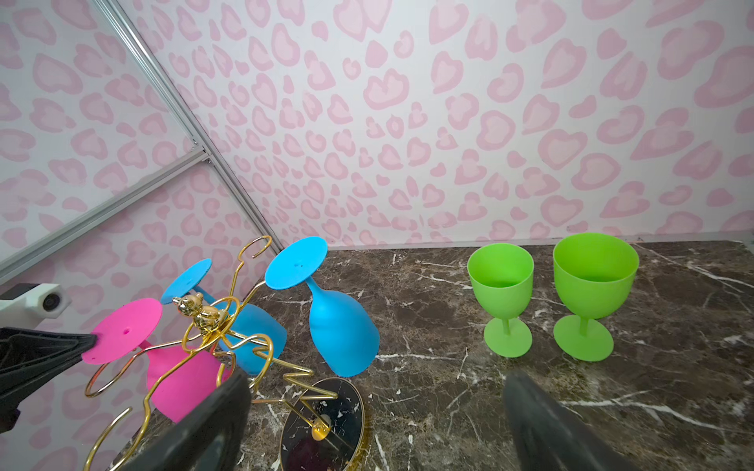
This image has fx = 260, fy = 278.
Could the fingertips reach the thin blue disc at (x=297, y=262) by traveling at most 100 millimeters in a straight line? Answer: no
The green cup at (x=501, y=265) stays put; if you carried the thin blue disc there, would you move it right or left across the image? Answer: right
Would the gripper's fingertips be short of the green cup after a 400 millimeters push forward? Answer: no
